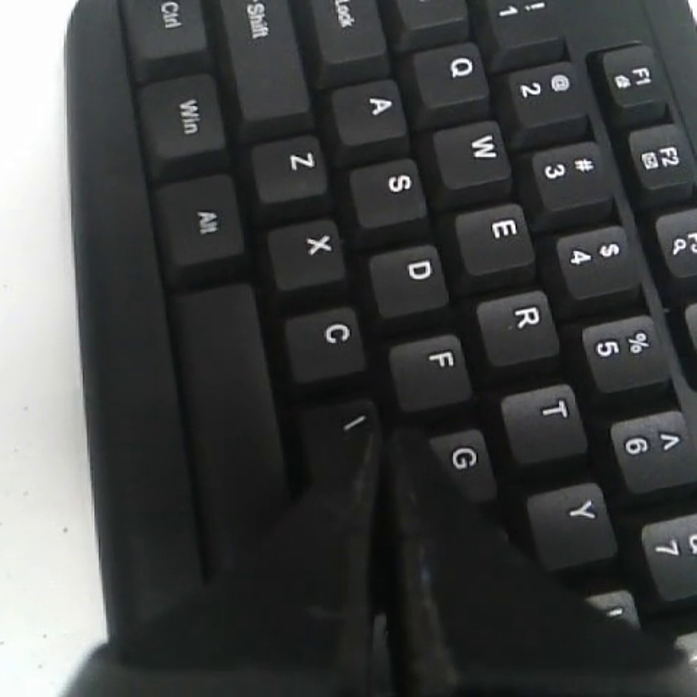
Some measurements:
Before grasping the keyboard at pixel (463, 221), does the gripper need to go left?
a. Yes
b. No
b. No

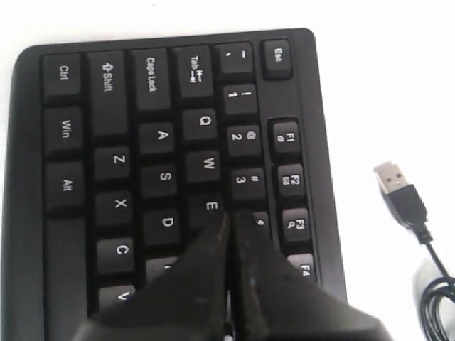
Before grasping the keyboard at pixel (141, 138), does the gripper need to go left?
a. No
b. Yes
b. Yes

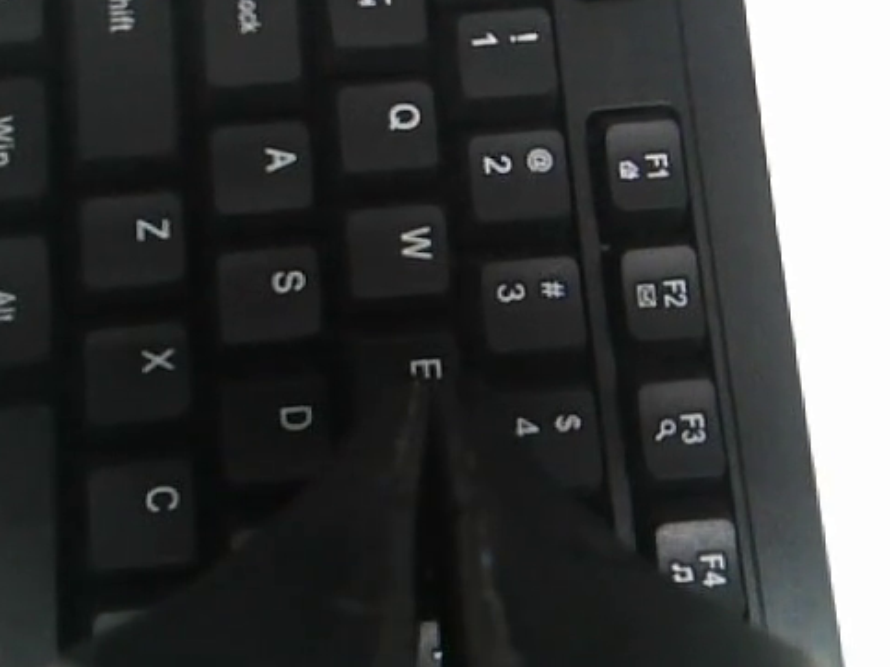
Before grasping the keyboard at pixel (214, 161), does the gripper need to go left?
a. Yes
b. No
a. Yes

